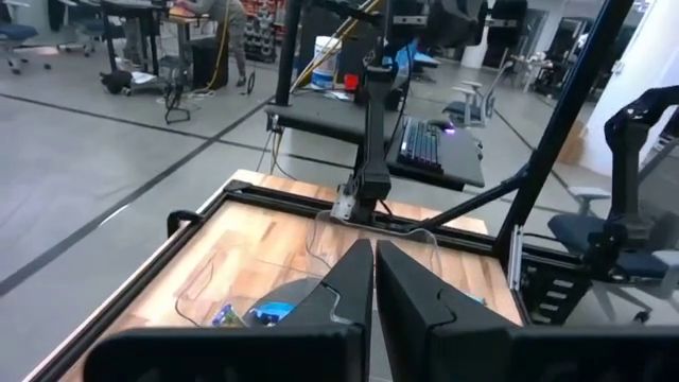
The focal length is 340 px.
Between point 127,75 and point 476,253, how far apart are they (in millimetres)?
4248

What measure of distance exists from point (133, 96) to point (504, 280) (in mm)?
4269

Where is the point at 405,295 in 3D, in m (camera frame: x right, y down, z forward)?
(0.013, 0.021, 0.070)

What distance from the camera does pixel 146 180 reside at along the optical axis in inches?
96.75

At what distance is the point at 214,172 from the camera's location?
106.16 inches

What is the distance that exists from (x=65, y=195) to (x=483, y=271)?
253.0cm

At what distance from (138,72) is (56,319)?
338.7 cm

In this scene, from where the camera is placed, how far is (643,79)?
324.3 cm

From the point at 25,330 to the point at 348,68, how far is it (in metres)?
1.721

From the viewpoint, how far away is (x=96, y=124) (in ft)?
10.166

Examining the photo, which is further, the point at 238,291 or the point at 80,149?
the point at 80,149

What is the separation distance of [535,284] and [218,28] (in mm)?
4504

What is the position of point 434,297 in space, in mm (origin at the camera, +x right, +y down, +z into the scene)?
(18, 20, 68)

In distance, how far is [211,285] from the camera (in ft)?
2.076

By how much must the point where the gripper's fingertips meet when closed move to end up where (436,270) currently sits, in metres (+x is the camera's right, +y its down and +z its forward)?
(0.202, 0.150, 0.665)

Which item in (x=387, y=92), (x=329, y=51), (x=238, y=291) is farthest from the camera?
(x=329, y=51)

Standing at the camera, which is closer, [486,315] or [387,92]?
[486,315]

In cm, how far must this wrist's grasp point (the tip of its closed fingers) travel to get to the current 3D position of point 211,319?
55.0

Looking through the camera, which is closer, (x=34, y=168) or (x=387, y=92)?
(x=387, y=92)

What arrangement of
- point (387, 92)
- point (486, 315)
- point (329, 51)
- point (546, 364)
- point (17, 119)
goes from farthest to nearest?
point (17, 119), point (329, 51), point (387, 92), point (486, 315), point (546, 364)

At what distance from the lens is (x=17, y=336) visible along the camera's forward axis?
4.524 ft

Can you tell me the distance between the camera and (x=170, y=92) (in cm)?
371.1

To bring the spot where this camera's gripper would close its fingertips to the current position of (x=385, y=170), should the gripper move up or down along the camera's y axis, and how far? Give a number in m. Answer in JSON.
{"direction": "up", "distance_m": 0.077}

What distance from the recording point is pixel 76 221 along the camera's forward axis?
199.9 centimetres

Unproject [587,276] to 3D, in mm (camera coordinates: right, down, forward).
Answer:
(599, 199, 832)

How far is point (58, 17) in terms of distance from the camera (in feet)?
13.985

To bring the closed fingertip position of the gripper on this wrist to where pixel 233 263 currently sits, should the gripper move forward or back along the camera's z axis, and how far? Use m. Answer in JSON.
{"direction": "forward", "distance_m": 0.583}
